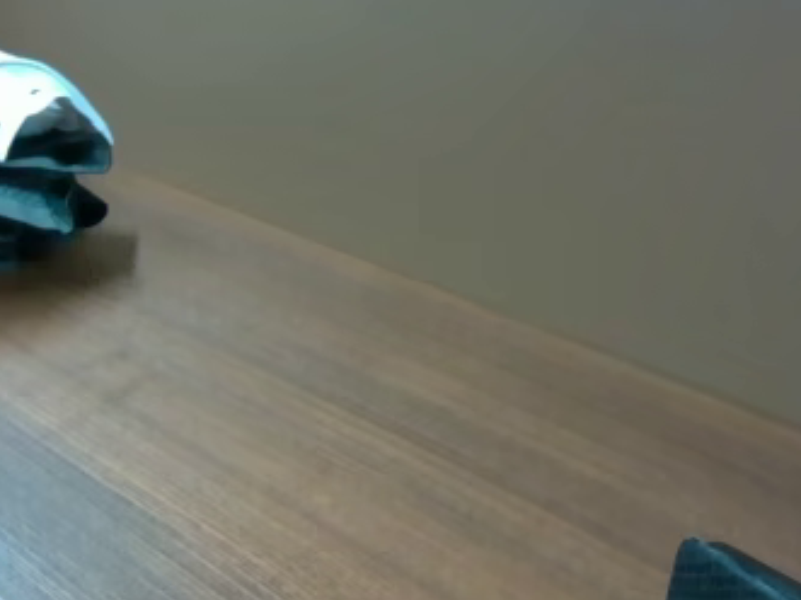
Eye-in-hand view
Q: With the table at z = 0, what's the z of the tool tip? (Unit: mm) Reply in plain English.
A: The drop is 194 mm.
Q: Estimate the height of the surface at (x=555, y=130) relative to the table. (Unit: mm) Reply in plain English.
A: Its height is 157 mm.
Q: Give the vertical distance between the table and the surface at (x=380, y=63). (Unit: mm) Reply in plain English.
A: It's 174 mm up.
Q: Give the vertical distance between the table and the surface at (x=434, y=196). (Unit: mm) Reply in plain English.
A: It's 77 mm up.
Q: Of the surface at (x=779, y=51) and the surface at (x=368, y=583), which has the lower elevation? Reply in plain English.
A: It's the surface at (x=368, y=583).
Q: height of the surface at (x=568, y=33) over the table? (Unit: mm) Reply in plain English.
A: Its height is 227 mm.
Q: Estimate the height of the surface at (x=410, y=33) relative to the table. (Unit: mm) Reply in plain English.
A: Its height is 203 mm.
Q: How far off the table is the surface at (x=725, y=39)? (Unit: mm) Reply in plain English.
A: Its height is 243 mm.
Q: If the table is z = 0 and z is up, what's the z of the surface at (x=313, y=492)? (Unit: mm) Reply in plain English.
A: It's 0 mm up.
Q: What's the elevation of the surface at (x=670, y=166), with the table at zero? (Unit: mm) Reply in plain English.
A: It's 153 mm up.
